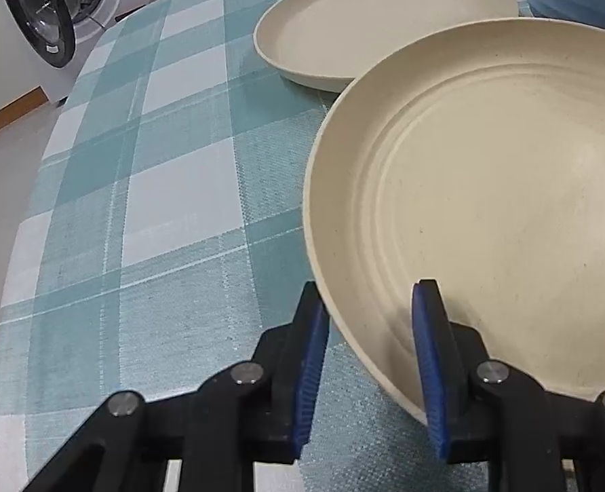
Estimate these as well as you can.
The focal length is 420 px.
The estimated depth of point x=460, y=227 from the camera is 149 millimeters.
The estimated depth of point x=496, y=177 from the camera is 154 millimeters.
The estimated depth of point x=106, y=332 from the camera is 196 millimeters.
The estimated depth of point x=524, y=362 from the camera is 119 millimeters.
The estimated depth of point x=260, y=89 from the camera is 282 millimeters.
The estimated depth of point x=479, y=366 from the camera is 78 millimeters.
